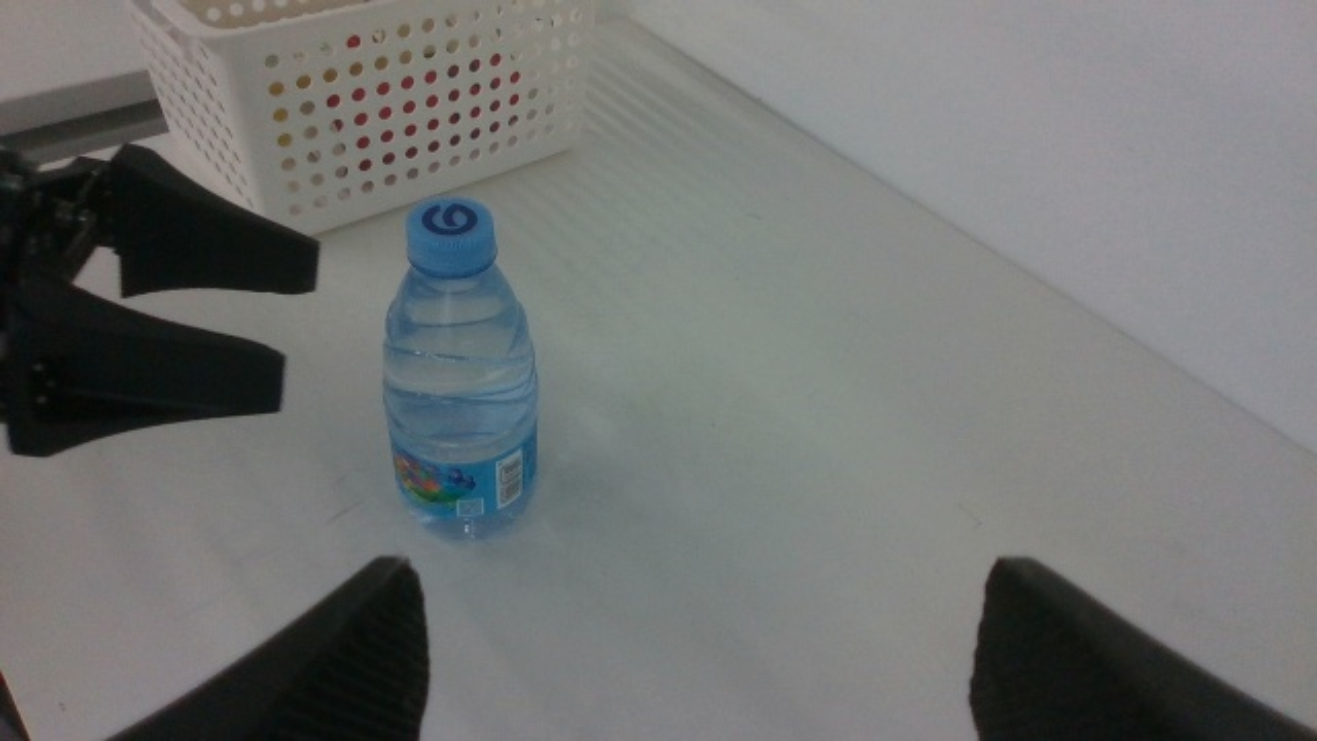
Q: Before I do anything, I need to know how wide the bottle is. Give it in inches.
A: 2.4
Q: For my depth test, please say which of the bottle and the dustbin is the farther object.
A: dustbin
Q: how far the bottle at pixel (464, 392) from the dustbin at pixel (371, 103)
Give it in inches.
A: 10.5
